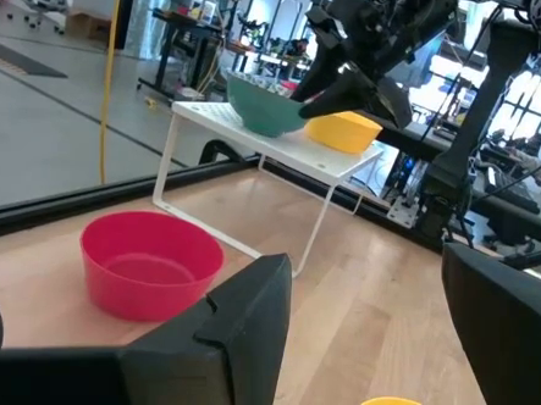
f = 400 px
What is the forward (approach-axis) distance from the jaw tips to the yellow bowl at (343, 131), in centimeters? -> ~43.2 centimeters
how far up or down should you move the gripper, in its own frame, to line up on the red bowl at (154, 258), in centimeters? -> Down by 14.3 centimeters
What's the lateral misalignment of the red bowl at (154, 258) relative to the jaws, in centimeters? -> Left by 18.3 centimeters
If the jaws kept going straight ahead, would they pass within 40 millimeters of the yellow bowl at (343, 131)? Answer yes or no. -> No
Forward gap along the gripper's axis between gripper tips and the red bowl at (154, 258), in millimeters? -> ~249 millimeters
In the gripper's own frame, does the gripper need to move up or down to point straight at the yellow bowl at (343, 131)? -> Down
